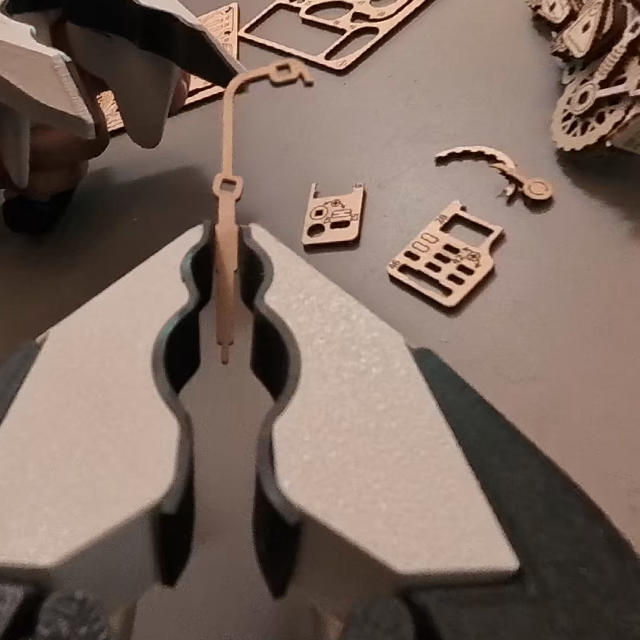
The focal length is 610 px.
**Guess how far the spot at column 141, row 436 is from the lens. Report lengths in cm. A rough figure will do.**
8 centimetres

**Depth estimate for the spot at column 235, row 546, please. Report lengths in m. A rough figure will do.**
0.17 metres

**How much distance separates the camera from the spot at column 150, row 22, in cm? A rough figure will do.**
20 centimetres

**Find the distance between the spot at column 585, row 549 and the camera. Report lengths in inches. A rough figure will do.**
3 inches

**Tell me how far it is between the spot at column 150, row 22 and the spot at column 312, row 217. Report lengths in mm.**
92 millimetres

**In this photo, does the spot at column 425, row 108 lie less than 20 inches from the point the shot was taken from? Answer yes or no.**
yes

